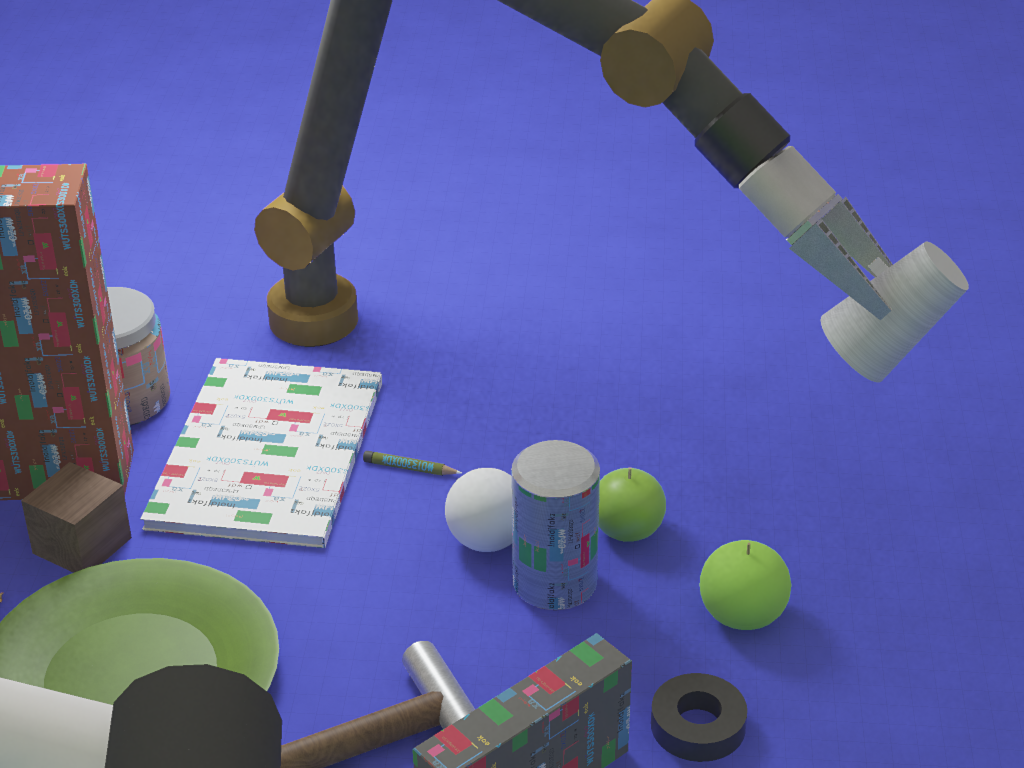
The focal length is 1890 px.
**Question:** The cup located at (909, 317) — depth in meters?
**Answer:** It's roughly 1.41 meters from the lens.

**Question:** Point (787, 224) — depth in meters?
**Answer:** It's roughly 1.39 meters from the lens.

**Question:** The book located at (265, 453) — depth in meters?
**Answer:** It's roughly 1.60 meters from the lens.

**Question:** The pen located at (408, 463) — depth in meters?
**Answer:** It's roughly 1.59 meters from the lens.

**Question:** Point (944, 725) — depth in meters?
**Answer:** It's roughly 1.36 meters from the lens.

